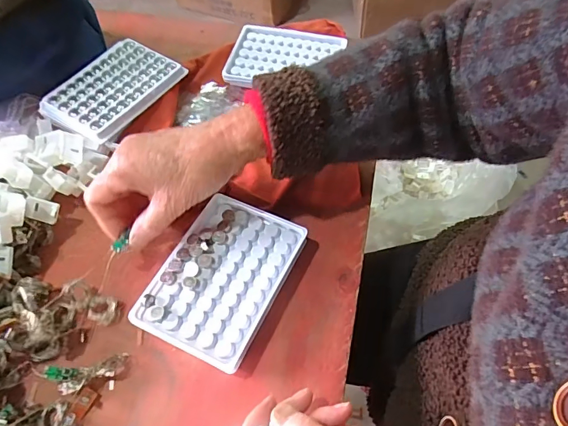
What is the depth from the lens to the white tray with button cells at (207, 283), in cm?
35.2
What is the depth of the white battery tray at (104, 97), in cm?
44.5
